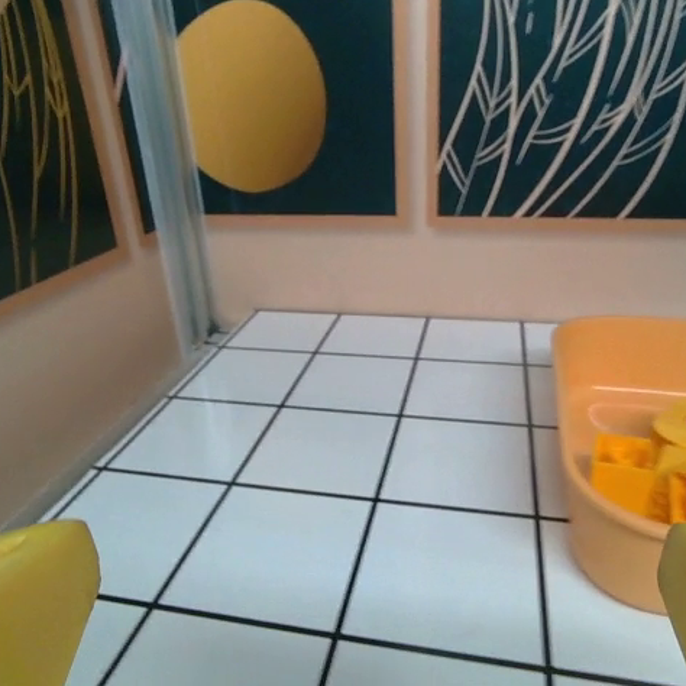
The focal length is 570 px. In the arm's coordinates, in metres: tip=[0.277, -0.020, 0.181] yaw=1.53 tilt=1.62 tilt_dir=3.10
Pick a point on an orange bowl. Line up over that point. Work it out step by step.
Orange bowl: pixel (633, 355)
Going straight down, the gripper lands: below the image
Error right in the image ≈ 0.200 m
Error up in the image ≈ 0.338 m
Image right, in the arm's axes = (cos(yaw), sin(yaw)) = (cos(1.53), sin(1.53)) = (0.041, 0.999)
Image up, in the arm's axes = (-sin(yaw), cos(yaw)) = (-0.999, 0.041)
Move = error right × image right + error up × image up = 0.200 × (0.041, 0.999) + 0.338 × (-0.999, 0.041) = (-0.329, 0.214) m
Goal = tip + move = (0.277, -0.020) + (-0.329, 0.214) = (-0.052, 0.194) m
Distance to move = √((-0.329)² + 0.214²) = 0.392 m
Already lined up (within 0.02 m)? 0.392 ≥ 0.02, so no
